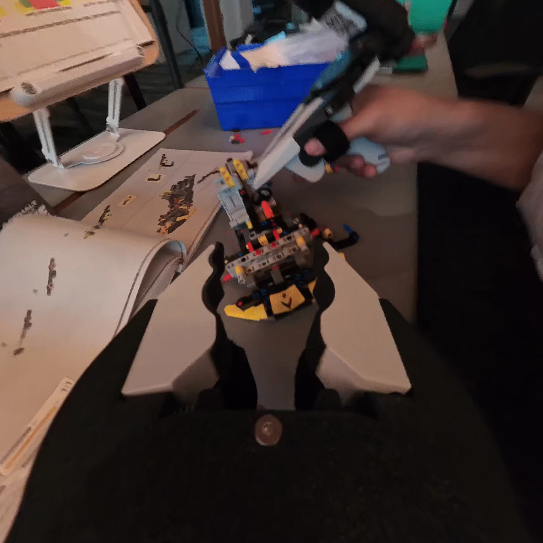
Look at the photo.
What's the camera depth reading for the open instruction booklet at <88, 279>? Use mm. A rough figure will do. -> Roughly 222mm
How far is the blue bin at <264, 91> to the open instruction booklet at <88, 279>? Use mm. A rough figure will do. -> Roughly 430mm
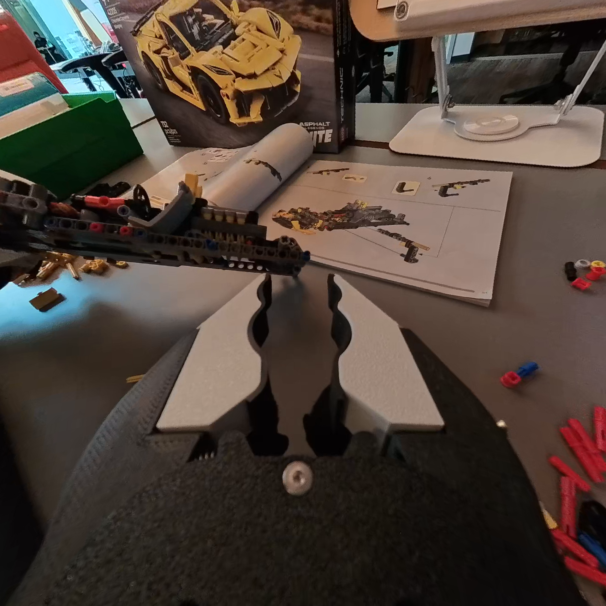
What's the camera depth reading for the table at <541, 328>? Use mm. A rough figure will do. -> Roughly 171mm
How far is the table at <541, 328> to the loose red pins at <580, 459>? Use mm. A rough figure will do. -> Roughly 80mm
